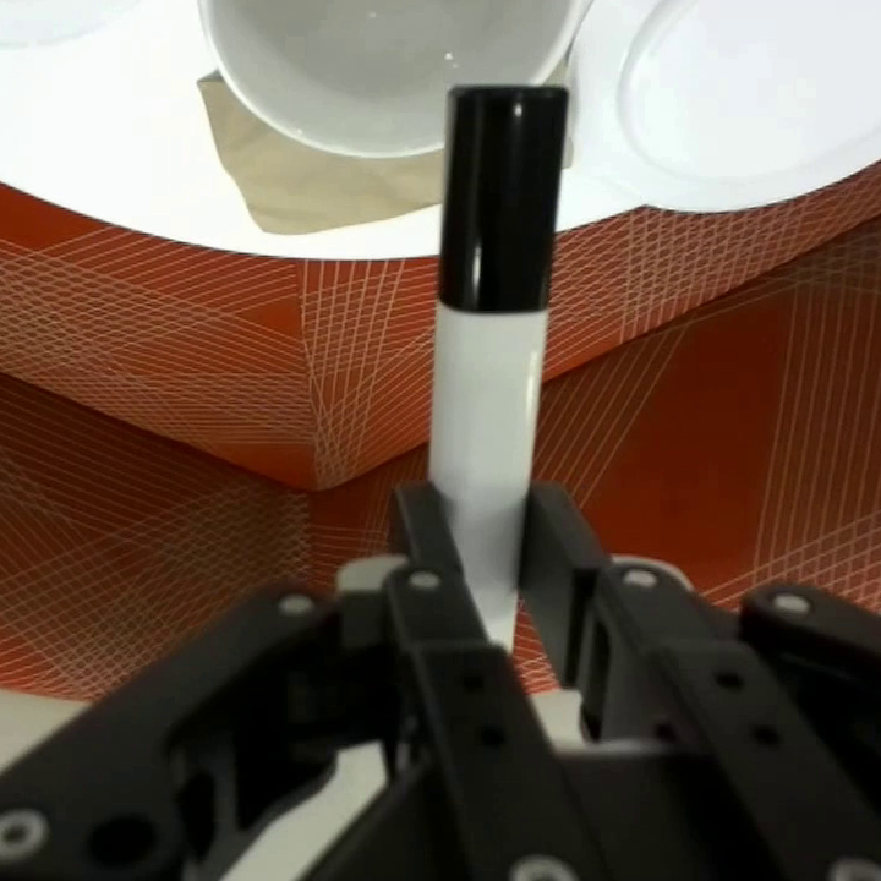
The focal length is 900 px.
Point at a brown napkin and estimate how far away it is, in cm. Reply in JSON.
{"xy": [315, 191], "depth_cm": 45.0}
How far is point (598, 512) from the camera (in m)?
1.031
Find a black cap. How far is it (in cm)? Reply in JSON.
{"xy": [505, 118], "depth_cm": 13.2}
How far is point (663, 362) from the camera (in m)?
1.018
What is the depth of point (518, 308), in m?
0.143
